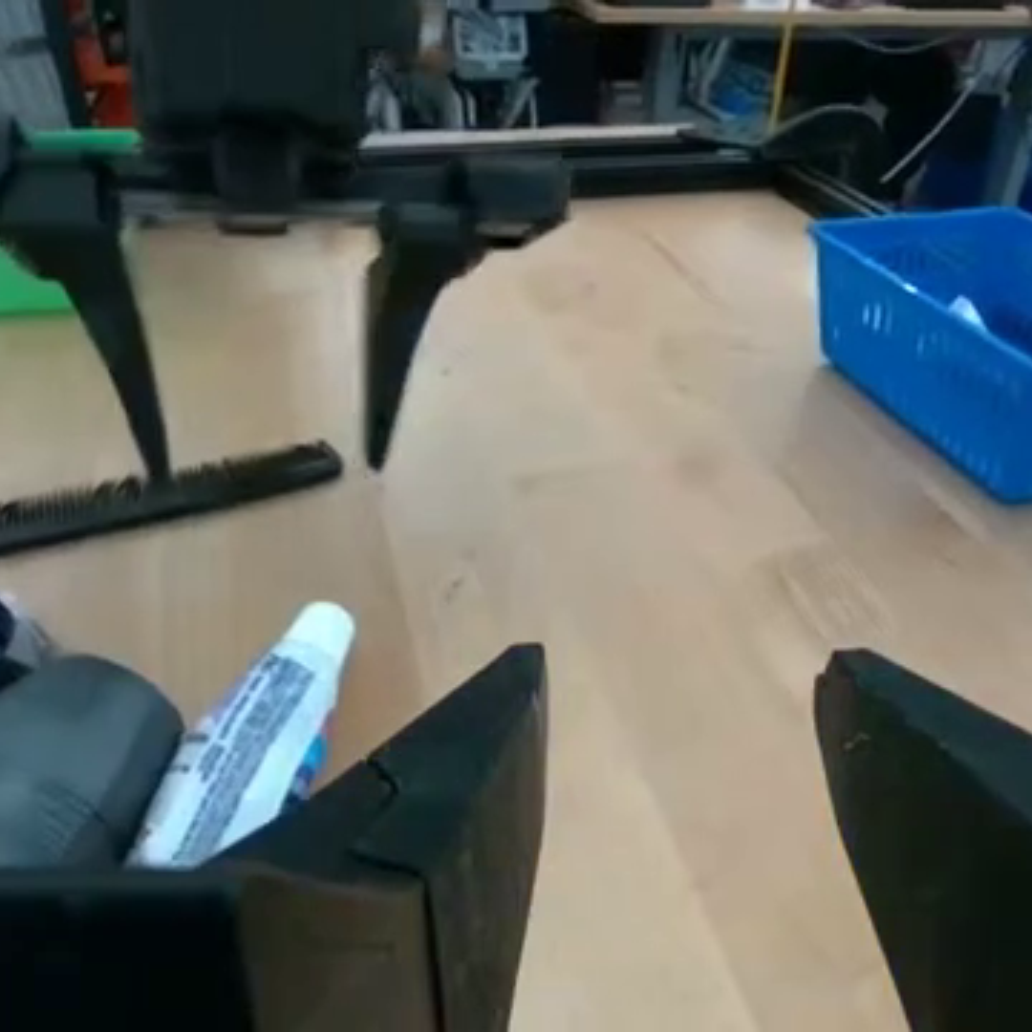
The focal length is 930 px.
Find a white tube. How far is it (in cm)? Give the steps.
Pixel: (225, 786)
Edge pixels: (204, 719), (297, 770)
Apparent span = √((297 − 204)² + (770 − 719)²) = 106 px
True span ≈ 2.3 cm
Depth = focal length × true span ÷ apparent span = 930 × 2.3 ÷ 106 = 20.2 cm
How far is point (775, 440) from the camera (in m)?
0.36
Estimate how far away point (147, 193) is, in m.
0.26
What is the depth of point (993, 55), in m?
2.71
